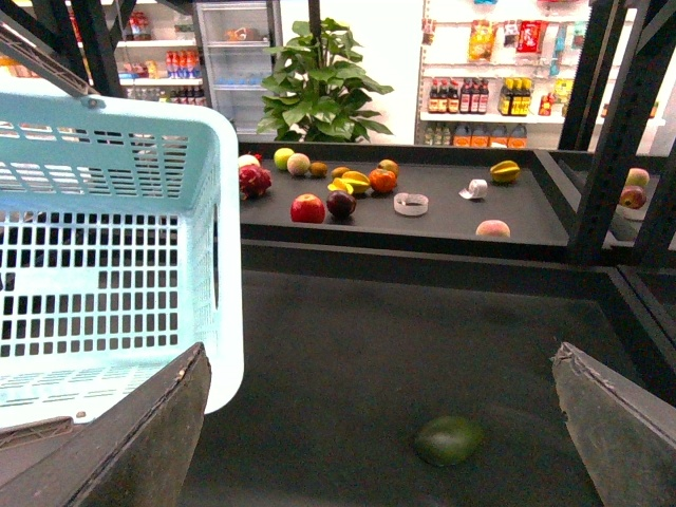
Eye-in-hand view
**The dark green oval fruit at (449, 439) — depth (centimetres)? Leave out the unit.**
53.0

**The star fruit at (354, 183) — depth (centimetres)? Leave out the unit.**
131.1

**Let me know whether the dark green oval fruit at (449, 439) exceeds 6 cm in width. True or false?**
true

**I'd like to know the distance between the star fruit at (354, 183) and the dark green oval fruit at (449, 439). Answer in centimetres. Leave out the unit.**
91.3

